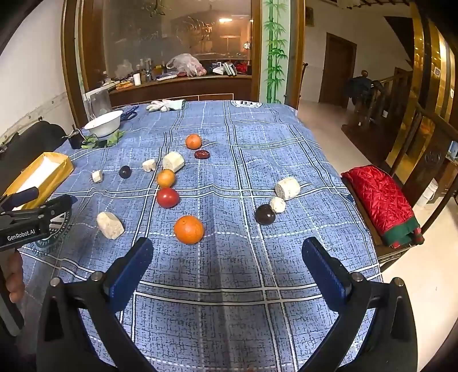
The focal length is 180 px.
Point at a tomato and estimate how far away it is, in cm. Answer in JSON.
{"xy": [167, 198], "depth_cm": 23.8}
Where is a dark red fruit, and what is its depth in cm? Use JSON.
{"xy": [202, 154], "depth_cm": 34.0}
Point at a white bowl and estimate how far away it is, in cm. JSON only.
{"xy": [107, 123], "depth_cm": 44.0}
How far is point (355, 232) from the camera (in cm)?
18.3
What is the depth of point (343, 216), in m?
0.207
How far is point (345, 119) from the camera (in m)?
2.984
